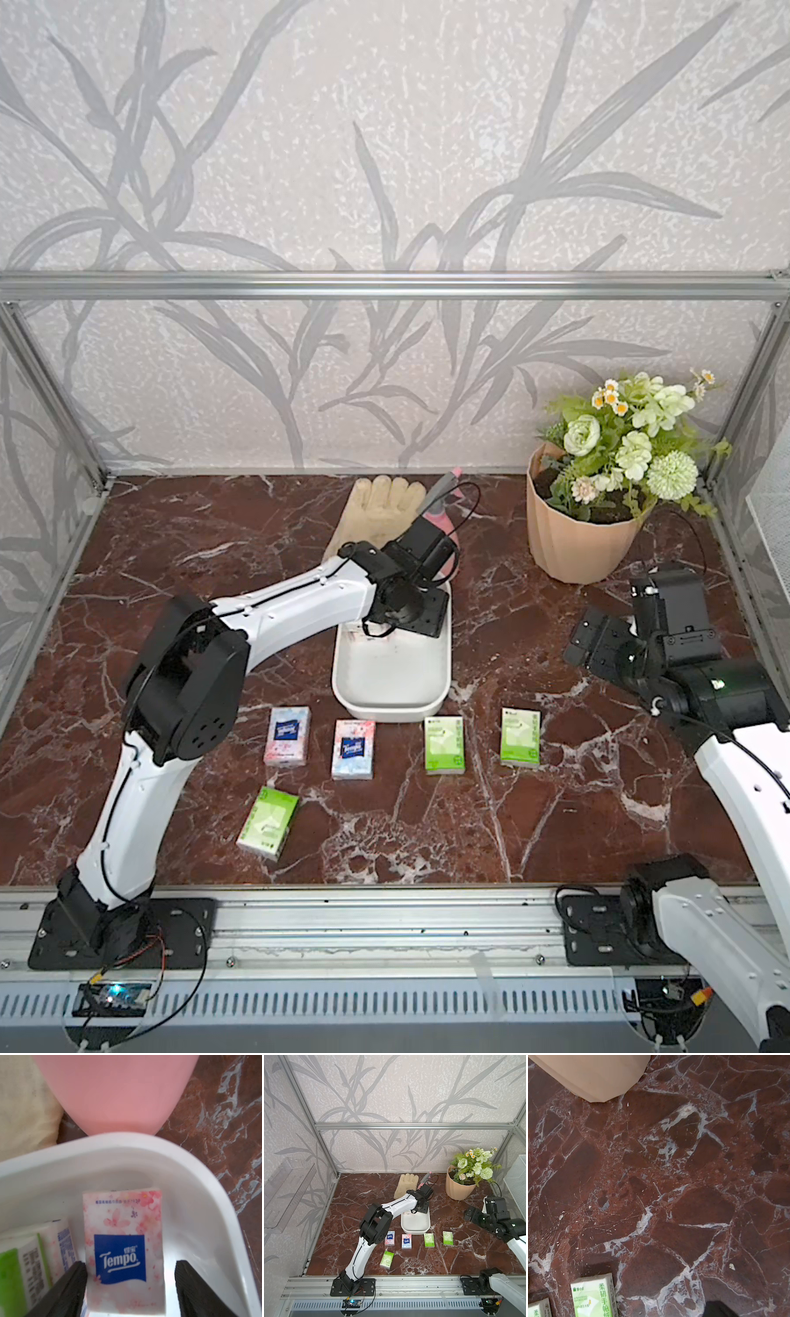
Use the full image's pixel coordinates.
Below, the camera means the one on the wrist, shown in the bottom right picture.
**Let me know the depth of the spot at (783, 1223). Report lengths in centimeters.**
From where the picture was taken, the spot at (783, 1223) is about 28.0 cm away.

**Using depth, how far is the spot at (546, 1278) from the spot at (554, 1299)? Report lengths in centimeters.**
The spot at (546, 1278) and the spot at (554, 1299) sit about 3.3 cm from each other.

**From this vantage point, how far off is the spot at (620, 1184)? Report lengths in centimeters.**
The spot at (620, 1184) is at a depth of 30.2 cm.

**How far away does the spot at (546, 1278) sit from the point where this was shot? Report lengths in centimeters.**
Relative to the camera, the spot at (546, 1278) sits at a depth of 28.7 cm.

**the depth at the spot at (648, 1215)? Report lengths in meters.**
Looking through the camera, the spot at (648, 1215) is about 0.292 m away.

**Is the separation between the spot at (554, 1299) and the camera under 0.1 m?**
No.

